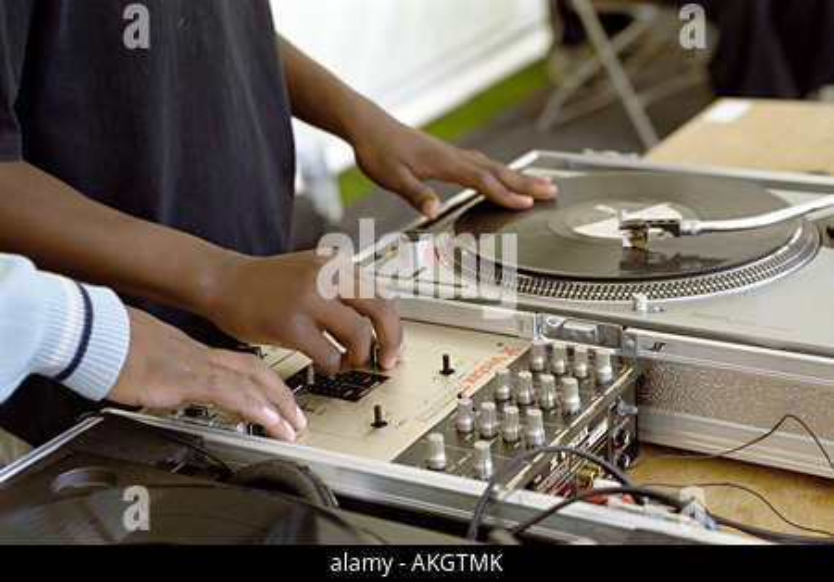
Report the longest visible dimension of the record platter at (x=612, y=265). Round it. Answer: 0.3 meters
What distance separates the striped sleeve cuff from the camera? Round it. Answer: 1.1 meters
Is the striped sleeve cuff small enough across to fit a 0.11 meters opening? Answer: yes
